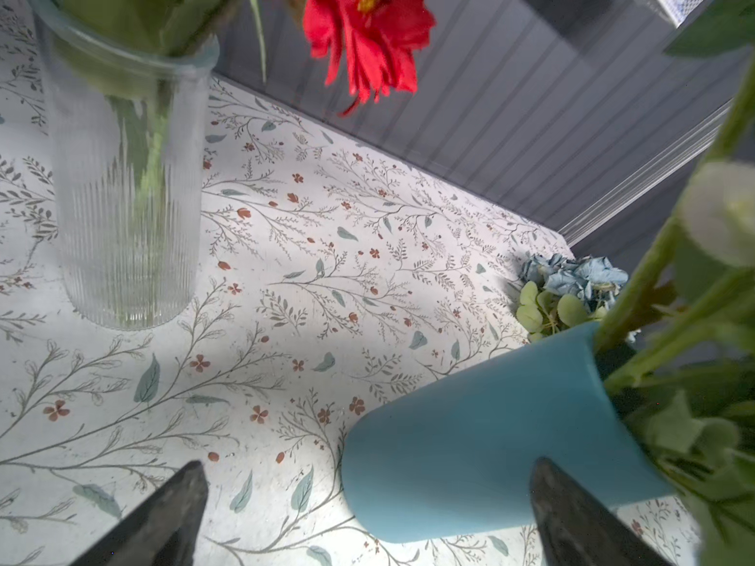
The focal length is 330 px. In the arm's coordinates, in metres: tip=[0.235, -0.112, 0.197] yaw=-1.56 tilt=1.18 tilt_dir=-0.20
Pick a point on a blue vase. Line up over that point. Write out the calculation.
Blue vase: pixel (442, 453)
Where the gripper would land: (236, 530)
Gap right in the image ≈ 0.083 m
Gap up in the image ≈ 0.028 m
Image right, in the arm's axes = (cos(yaw), sin(yaw)) = (cos(-1.56), sin(-1.56)) = (0.011, -1.000)
Image up, in the arm's axes = (-sin(yaw), cos(yaw)) = (1.000, 0.011)
Move = gap right · image right + gap up · image up = 0.083 · (0.011, -1.000) + 0.028 · (1.000, 0.011) = (0.029, -0.083) m
Goal = tip + move = (0.235, -0.112) + (0.029, -0.083) = (0.264, -0.195) m
Distance to move = √(0.029² + (-0.083)²) = 0.088 m
Lined up before moving (within 0.02 m)? 0.088 ≥ 0.02, so no
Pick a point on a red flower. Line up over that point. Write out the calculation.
Red flower: pixel (377, 29)
Where the gripper would land: (236, 530)
Gap right in the image ≈ -0.028 m, after correcting for the viewing angle (in raw pixels, the point is right of the landing spot)
Gap up in the image ≈ 0.119 m
Image right, in the arm's axes = (cos(yaw), sin(yaw)) = (cos(-1.56), sin(-1.56)) = (0.011, -1.000)
Image up, in the arm's axes = (-sin(yaw), cos(yaw)) = (1.000, 0.011)
Move = gap right · image right + gap up · image up = -0.028 · (0.011, -1.000) + 0.119 · (1.000, 0.011) = (0.119, 0.029) m
Goal = tip + move = (0.235, -0.112) + (0.119, 0.029) = (0.354, -0.083) m
Distance to move = √(0.119² + 0.029²) = 0.122 m
Lined up before moving (within 0.02 m)? 0.122 ≥ 0.02, so no
